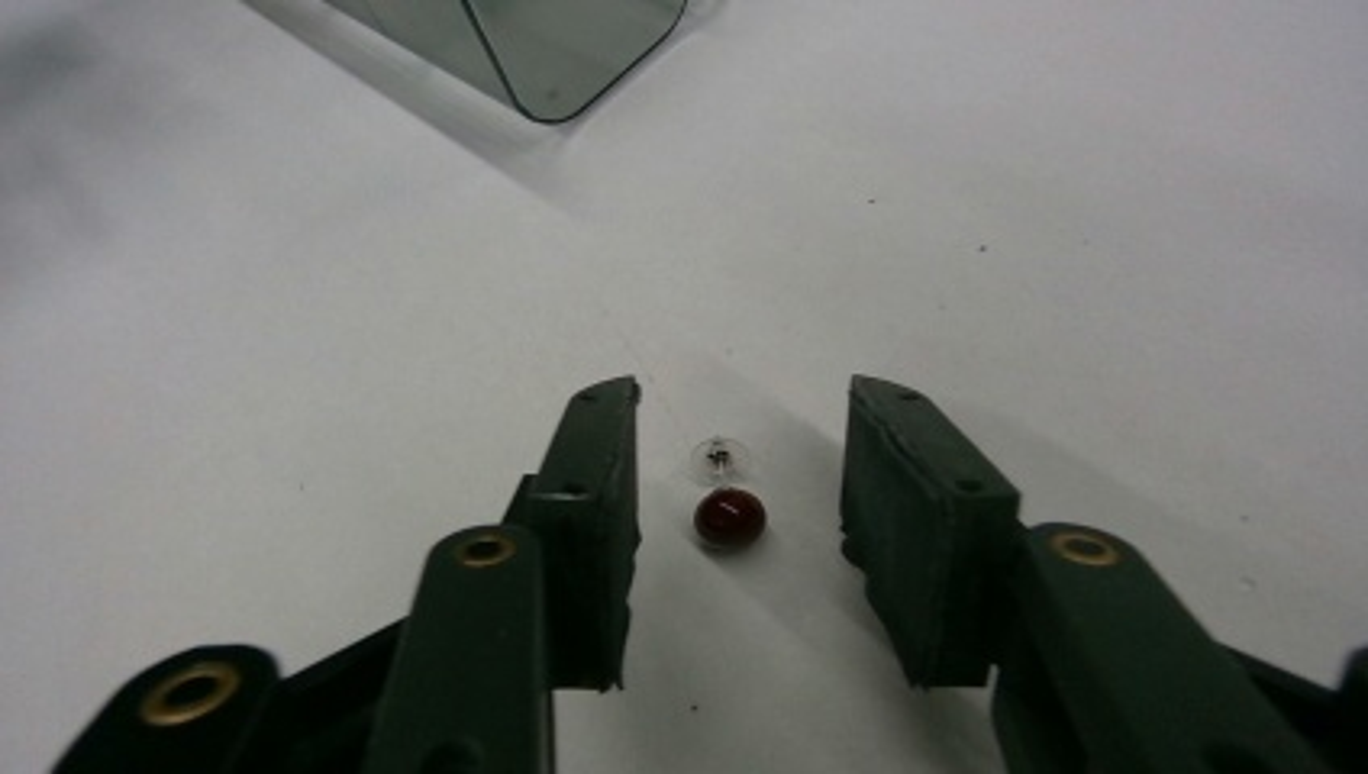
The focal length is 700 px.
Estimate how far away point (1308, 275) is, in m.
0.118
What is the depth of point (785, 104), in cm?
16.3
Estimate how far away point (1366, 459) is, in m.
0.103
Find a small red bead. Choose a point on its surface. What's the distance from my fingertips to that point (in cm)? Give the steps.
Where the fingertips would meet: pixel (737, 440), depth ~ 11.2 cm
Small red bead: pixel (727, 517), depth ~ 11.0 cm
Forward = object depth - fingertip depth = 11.0 - 11.2 = -0.2 cm
Right of the fingertips ~ -0.2 cm
Down from the fingertips ~ 1.2 cm
Distance = sqrt(forward**2 + right**2 + down**2) = sqrt((-0.2)**2 + (-0.2)**2 + 1.2**2) = 1.2 cm
